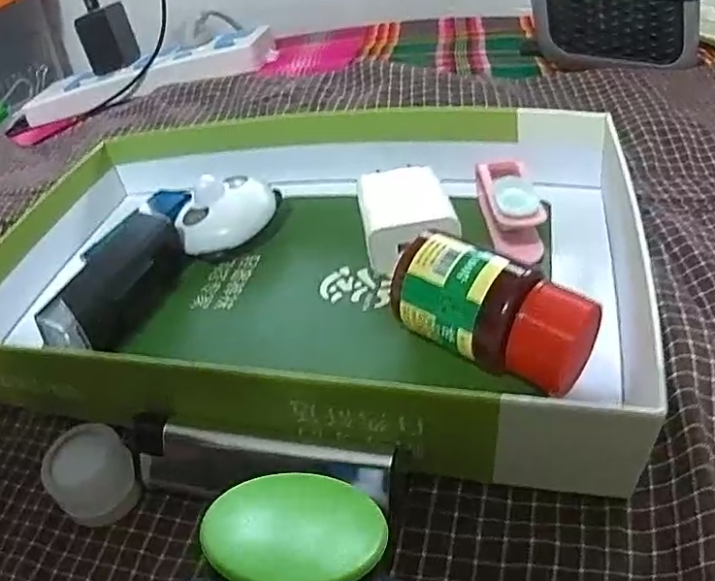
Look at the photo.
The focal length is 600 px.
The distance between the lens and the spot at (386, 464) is 13.4 centimeters.
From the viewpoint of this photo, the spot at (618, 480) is 12.9 centimeters away.
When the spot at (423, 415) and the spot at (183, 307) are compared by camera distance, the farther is the spot at (183, 307).
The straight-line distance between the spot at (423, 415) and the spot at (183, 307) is 11.8 centimeters.
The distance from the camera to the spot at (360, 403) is 13.4 centimeters.
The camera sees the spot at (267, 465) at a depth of 14.4 centimeters.
